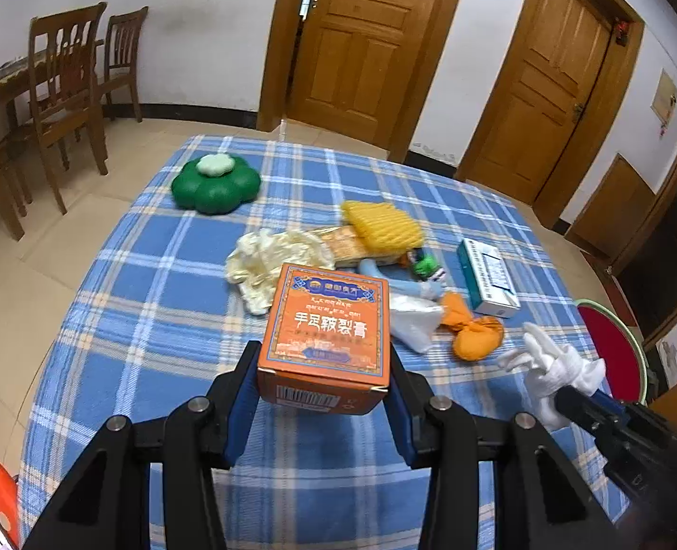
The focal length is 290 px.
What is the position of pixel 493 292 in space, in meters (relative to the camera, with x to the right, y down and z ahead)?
(0.146, 0.016, 0.248)

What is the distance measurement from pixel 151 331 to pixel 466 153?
75.30 inches

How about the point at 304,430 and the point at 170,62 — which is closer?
the point at 304,430

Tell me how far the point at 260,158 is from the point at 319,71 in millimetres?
1765

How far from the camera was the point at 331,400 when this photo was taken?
103 millimetres

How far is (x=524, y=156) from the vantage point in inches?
68.57

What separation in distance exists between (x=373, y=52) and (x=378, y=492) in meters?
2.025

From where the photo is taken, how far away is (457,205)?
38.8cm

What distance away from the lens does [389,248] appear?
231 mm

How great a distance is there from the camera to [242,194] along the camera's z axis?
0.268 meters

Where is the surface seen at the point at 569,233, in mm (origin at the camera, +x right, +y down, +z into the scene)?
(1902, -329, 1827)

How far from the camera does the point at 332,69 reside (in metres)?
1.597

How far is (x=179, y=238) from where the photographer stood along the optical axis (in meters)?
0.228

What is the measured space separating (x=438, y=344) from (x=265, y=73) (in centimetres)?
181.3

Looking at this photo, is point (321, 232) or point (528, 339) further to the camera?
point (321, 232)

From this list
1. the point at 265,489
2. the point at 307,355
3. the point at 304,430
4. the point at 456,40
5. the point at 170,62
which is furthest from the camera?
the point at 170,62

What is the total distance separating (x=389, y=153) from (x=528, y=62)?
123.1 cm

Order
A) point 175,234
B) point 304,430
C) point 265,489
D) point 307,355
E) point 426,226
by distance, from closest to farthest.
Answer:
point 307,355, point 265,489, point 304,430, point 175,234, point 426,226

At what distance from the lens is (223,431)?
0.218ft

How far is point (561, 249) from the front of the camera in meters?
1.694

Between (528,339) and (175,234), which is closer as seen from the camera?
(528,339)

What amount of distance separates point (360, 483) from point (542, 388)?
0.129m

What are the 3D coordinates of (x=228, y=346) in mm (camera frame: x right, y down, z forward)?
(-72, 48, 179)
